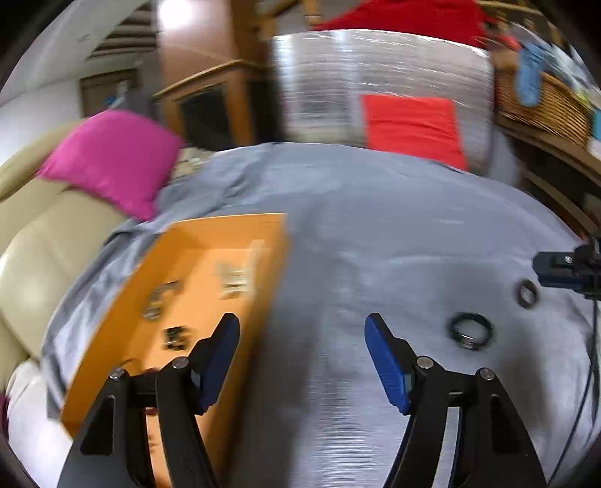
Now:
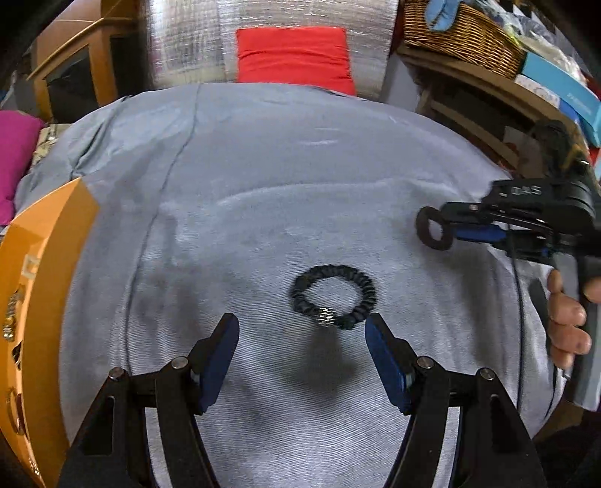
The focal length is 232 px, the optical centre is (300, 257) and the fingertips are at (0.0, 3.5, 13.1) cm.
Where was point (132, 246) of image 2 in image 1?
[325, 280]
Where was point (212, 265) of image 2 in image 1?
[391, 303]
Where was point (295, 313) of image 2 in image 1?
[450, 338]
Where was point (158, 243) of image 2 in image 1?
[346, 282]
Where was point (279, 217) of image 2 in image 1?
[432, 277]
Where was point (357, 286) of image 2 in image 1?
[483, 326]
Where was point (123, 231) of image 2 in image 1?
[313, 267]
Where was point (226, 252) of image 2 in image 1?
[400, 296]
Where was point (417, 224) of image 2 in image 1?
[517, 291]
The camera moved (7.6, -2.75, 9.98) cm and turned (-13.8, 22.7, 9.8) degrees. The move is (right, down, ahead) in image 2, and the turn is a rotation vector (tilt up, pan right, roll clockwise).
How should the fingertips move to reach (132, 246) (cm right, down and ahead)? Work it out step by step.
Match in image 1: (325, 280)
Lens distortion: too large to triangulate
Depth by eye ~ 18.3 cm
Right of the camera ~ -16.4 cm
Down from the camera ~ -1.1 cm
Offset = (right, down, depth) - fingertips = (-16.4, -1.1, 18.3) - (0.0, 3.5, 13.1) = (-16.4, -4.6, 5.2) cm
Between the fingers? no
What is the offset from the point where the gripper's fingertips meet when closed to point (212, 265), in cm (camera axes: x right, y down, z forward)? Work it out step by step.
Match in image 1: (391, 303)
Lens distortion: too large to triangulate
Depth by eye ~ 18.1 cm
Right of the camera ~ -7.3 cm
Down from the camera ~ 0.6 cm
Offset = (right, down, depth) - fingertips = (-7.3, 0.6, 18.1) - (0.0, 3.5, 13.1) = (-7.3, -2.9, 5.0) cm
Between the fingers? no
